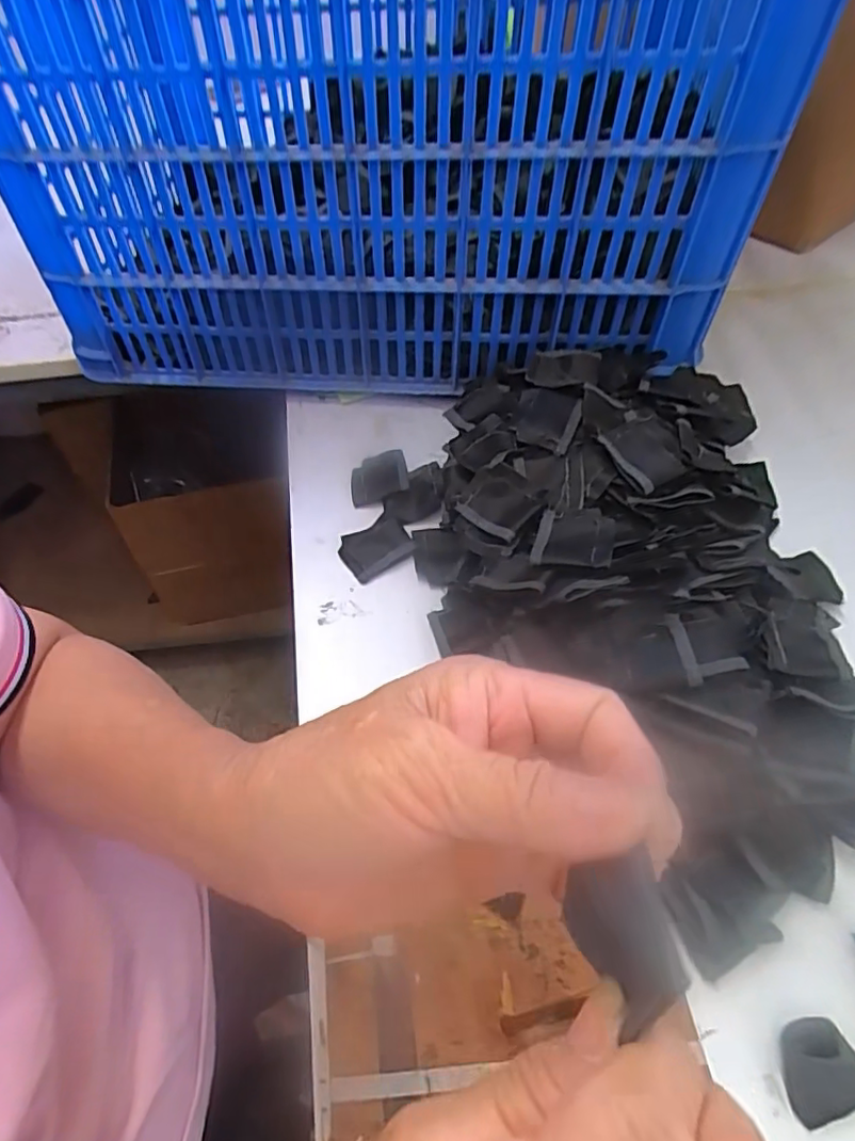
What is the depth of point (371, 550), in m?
0.48
